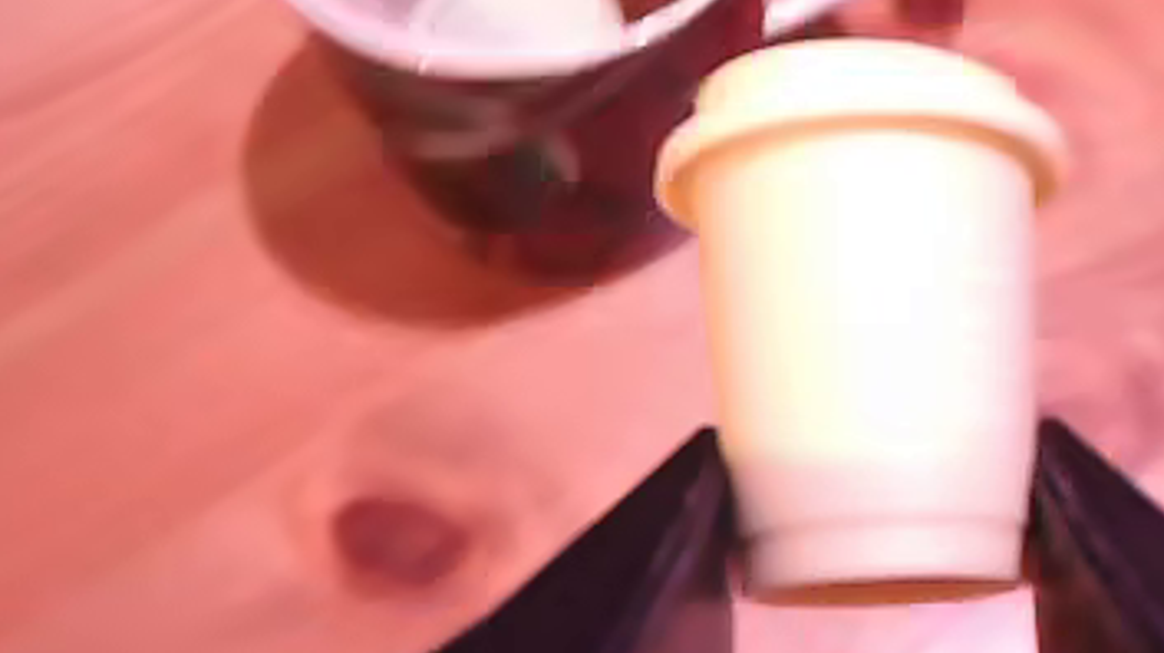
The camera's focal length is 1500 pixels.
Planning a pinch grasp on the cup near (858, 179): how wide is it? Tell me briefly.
Close to 0.027 metres.
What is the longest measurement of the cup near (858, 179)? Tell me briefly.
It measures roughly 0.043 metres.
